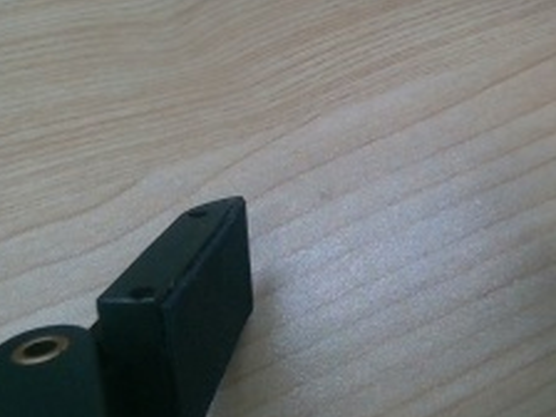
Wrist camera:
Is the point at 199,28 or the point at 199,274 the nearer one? Pretty sure it's the point at 199,274.
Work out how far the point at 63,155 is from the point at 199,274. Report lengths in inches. Somewhere around 2.8 inches.
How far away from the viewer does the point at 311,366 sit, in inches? 3.9 inches from the camera.
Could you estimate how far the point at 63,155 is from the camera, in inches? Somewhere near 5.2 inches.
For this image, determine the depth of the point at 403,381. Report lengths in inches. Maybe 3.8 inches.
